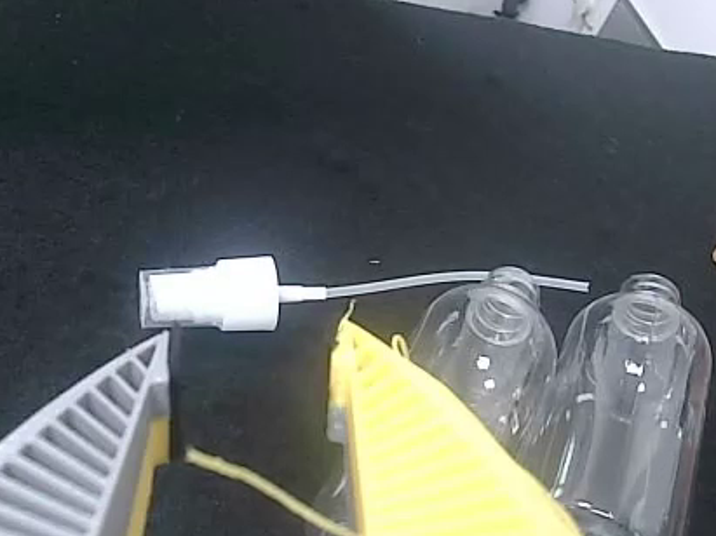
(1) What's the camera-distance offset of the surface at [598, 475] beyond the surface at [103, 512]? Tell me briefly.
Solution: Something like 11.6 cm.
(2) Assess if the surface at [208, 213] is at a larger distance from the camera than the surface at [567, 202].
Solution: no
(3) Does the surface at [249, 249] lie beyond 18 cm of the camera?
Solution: yes
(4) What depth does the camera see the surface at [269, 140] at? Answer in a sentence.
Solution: That's 32.5 cm.
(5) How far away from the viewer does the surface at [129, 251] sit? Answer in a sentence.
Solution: The depth is 26.2 cm.
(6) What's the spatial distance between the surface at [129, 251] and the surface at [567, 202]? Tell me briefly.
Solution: About 19.2 cm, straight-line.
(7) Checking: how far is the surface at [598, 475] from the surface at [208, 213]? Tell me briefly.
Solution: Roughly 15.5 cm in a straight line.
